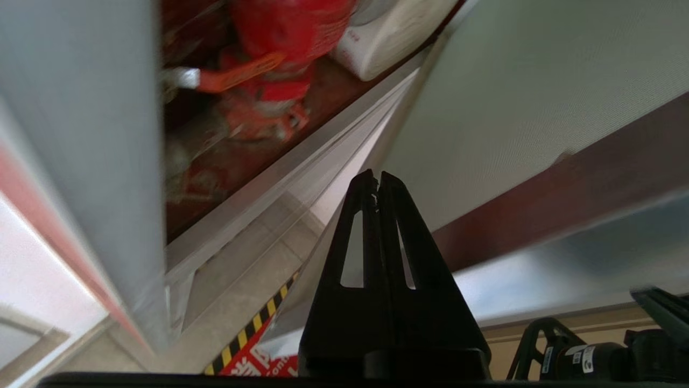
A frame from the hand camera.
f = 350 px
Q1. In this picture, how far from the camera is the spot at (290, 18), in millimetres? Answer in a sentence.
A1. In camera coordinates, the spot at (290, 18) has a depth of 281 millimetres.

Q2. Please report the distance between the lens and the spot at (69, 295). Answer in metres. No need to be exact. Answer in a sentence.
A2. The spot at (69, 295) appears at a camera distance of 0.68 metres.

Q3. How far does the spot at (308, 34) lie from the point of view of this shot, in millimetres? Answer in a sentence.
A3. Looking through the camera, the spot at (308, 34) is about 293 millimetres away.

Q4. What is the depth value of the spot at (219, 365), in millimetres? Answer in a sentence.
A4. The distance between the lens and the spot at (219, 365) is 1115 millimetres.

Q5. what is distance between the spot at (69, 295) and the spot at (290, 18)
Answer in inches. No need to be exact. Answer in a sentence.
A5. The direct distance between the spot at (69, 295) and the spot at (290, 18) works out to 28 inches.

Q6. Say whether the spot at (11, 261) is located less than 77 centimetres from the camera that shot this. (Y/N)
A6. Y

